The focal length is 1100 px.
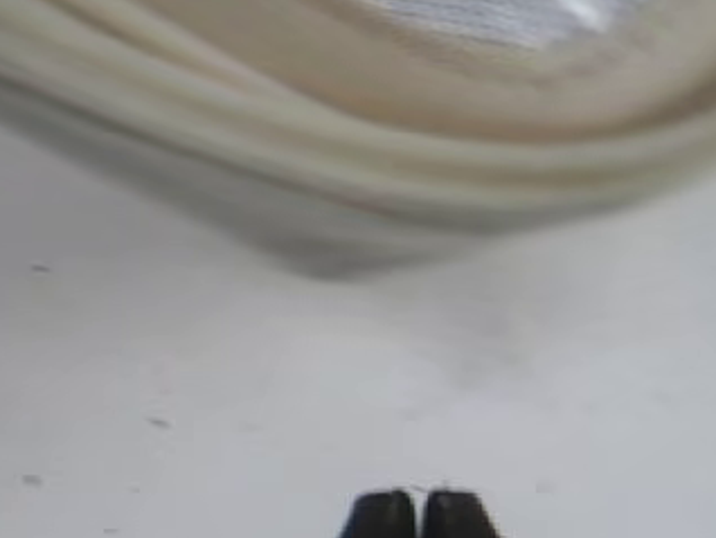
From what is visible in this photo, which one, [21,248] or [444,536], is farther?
[21,248]

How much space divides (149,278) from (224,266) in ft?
0.053

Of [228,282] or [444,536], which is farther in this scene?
[228,282]

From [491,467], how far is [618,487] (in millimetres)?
30

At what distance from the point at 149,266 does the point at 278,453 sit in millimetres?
50

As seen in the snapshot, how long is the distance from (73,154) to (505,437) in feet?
0.376

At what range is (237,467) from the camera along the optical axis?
247 millimetres

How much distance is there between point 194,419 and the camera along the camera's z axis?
0.805 feet

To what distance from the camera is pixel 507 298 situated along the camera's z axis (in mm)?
251

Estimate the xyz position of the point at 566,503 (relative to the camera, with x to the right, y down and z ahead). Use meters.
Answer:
(0.048, 0.054, 0.254)

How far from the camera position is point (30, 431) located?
24.2cm

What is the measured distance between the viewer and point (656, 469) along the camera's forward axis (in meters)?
0.256

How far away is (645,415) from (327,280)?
3.16 inches

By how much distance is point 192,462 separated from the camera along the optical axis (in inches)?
9.67

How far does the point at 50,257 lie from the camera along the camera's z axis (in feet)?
0.790

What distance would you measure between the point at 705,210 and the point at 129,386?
13.7 cm

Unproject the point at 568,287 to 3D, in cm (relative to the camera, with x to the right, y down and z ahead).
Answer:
(4.8, 0.4, 25.3)

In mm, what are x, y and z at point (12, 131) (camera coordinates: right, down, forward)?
(-73, -29, 239)

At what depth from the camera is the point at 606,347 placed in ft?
0.833

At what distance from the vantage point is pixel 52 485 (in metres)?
0.243
